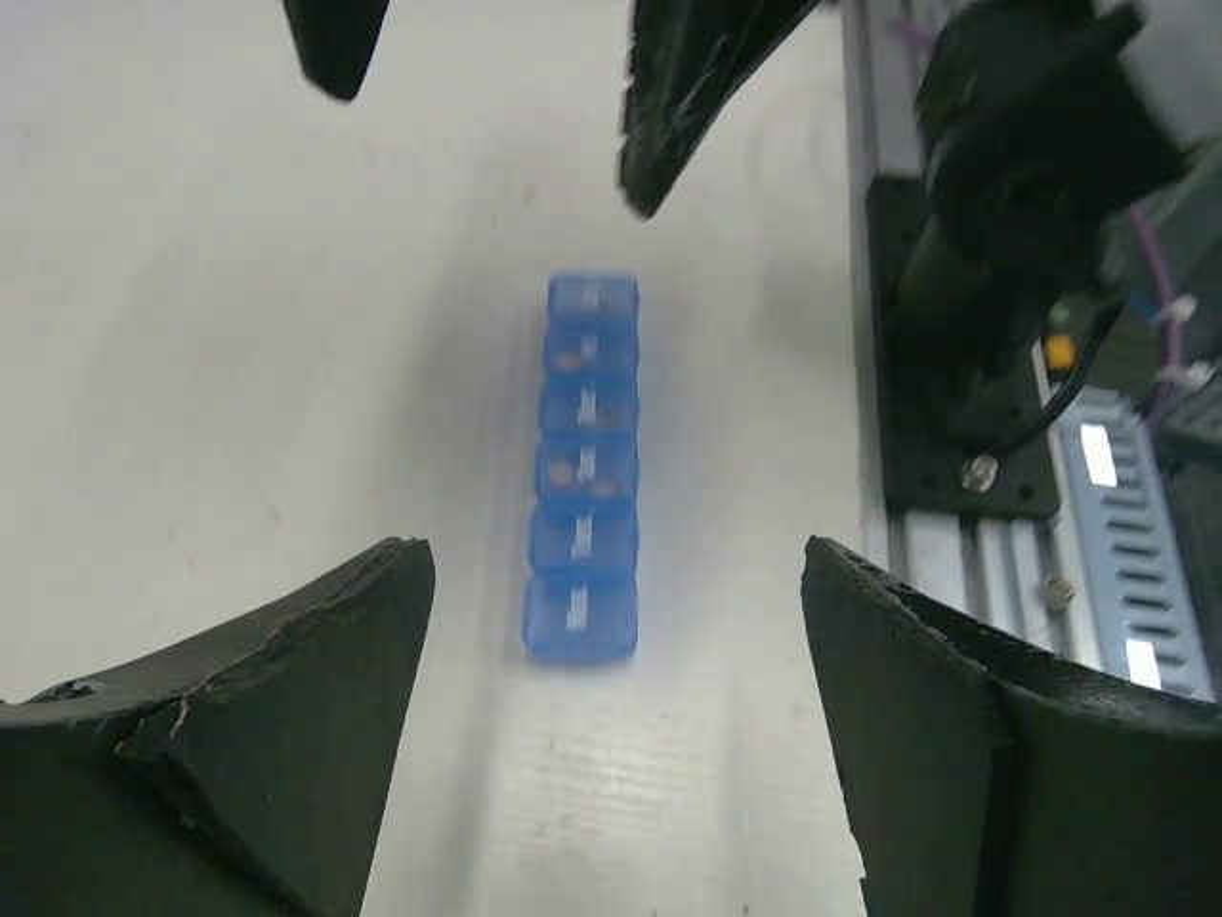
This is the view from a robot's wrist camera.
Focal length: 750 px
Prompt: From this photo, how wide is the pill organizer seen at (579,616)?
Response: Approximately 39 mm.

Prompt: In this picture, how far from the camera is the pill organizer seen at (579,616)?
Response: The camera is 258 mm from the pill organizer seen at (579,616).

